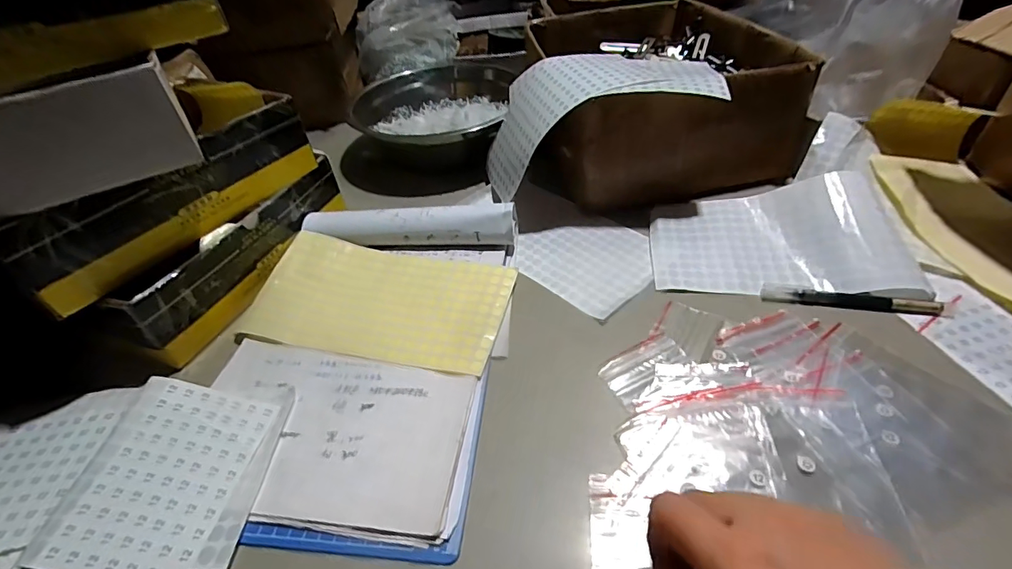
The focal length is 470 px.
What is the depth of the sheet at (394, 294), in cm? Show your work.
Edges: (264, 283), (500, 326)
Real size ≈ 21.9 cm
Apparent size = √((500 − 264)² + (326 − 283)²) = 240 px
Depth = focal length × real size ÷ apparent size = 470 × 21.9 ÷ 240 = 42.9 cm
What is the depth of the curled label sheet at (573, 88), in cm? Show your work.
Edges: (490, 185), (723, 76)
Real size ≈ 28.1 cm
Apparent size = √((723 − 490)² + (185 − 76)²) = 257 px
Depth = focal length × real size ÷ apparent size = 470 × 28.1 ÷ 257 = 51.4 cm
